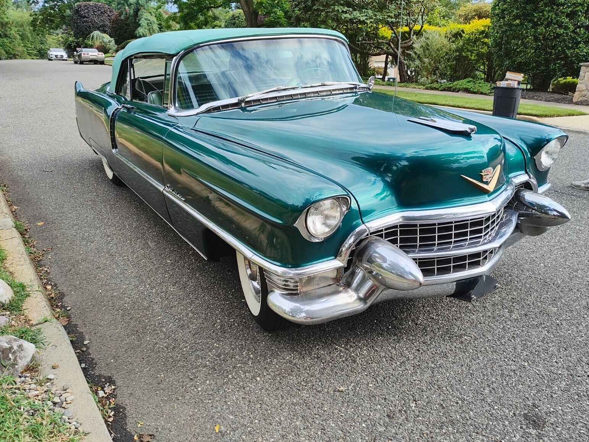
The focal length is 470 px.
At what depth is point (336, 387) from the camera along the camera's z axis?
7.42ft

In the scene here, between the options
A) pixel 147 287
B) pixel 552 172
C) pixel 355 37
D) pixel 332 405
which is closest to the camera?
pixel 332 405

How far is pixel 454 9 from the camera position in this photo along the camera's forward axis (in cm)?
3986

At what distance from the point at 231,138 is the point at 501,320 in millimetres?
1916

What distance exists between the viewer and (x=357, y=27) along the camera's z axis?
49.1ft

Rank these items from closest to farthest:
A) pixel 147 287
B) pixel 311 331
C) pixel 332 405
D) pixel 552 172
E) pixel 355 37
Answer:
pixel 332 405, pixel 311 331, pixel 147 287, pixel 552 172, pixel 355 37

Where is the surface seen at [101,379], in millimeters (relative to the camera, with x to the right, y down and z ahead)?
(-956, 783, 2337)

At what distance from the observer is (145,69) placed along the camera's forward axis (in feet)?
13.7

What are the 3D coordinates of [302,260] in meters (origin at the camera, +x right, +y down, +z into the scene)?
(0.04, 0.18, 2.11)

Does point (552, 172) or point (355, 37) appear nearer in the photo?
point (552, 172)

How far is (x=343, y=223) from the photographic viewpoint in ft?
7.03

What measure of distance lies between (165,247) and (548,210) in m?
2.73

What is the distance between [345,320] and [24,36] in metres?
62.4

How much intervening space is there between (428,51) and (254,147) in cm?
1343

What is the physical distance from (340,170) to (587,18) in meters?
11.7

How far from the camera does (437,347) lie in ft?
8.30

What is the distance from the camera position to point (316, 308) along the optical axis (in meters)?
2.14

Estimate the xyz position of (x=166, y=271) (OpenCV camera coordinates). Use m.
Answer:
(-0.93, 0.36, 3.43)

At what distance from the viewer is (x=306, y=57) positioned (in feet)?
11.4

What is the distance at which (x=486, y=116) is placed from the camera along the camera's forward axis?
3.65 m

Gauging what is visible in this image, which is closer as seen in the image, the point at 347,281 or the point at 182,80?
the point at 347,281

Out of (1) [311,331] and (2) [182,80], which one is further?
(2) [182,80]

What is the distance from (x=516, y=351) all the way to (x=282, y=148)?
166 centimetres
